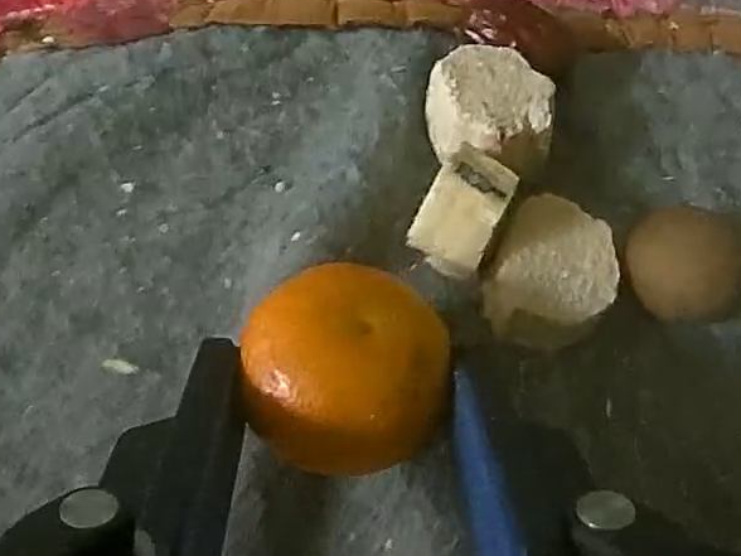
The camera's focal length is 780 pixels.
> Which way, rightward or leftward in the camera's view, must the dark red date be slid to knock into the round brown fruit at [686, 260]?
Rightward
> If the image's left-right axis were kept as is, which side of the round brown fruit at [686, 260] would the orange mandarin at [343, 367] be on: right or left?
Left
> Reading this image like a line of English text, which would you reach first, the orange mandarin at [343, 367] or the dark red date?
The orange mandarin
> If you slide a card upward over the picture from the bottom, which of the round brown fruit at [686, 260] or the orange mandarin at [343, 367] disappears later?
The round brown fruit
